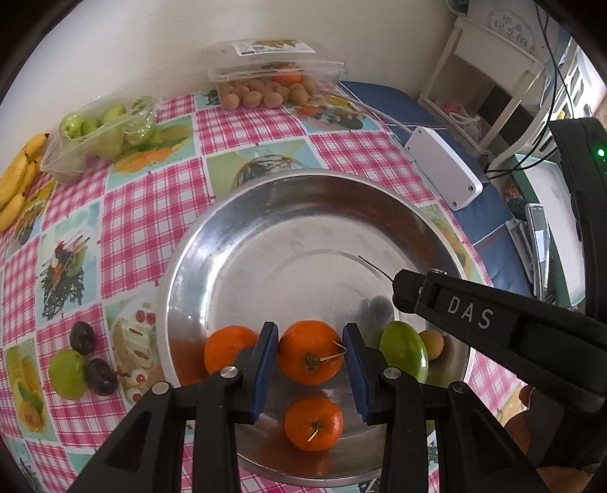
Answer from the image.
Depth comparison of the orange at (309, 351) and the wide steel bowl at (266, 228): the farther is the wide steel bowl.
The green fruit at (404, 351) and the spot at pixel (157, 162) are 11.4 inches apart.
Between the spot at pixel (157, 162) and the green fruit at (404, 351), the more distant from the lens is the spot at pixel (157, 162).
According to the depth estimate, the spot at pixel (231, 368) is 3.0 inches from the camera.
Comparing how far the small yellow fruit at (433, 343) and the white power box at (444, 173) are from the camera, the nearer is the small yellow fruit.
